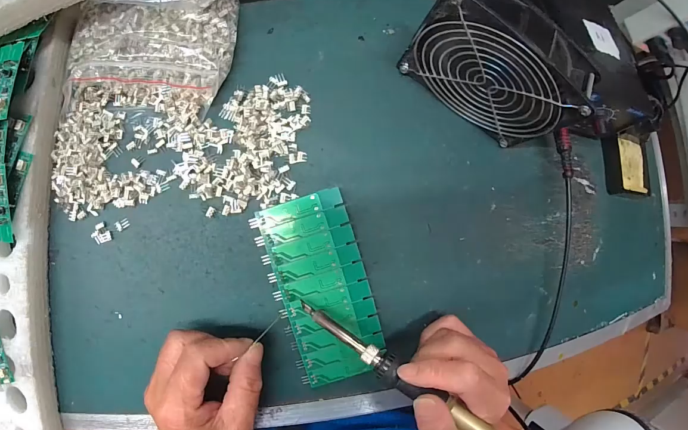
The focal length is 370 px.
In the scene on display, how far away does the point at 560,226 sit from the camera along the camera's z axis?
31.9cm

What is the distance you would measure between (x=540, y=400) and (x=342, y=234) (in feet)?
4.647

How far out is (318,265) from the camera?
262 millimetres

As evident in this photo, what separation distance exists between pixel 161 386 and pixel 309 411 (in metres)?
0.124

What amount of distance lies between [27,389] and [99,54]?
28.4cm

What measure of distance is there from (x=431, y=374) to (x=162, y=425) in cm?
16.6

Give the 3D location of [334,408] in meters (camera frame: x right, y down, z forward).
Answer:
(-0.003, 0.154, 0.265)

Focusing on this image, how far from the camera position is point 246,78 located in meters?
0.268

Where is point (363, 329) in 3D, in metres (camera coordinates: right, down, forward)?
(0.016, 0.084, 0.264)

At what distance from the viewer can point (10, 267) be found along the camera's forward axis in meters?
0.192

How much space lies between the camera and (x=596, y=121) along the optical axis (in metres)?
0.267

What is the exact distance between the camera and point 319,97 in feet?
0.915

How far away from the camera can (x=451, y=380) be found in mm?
191

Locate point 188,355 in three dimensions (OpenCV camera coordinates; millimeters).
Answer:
(-90, 82, 190)

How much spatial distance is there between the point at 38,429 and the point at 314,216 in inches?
11.64

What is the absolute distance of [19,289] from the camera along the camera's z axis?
0.192 m

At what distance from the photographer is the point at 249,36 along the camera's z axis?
10.72 inches

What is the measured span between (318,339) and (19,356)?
0.808ft
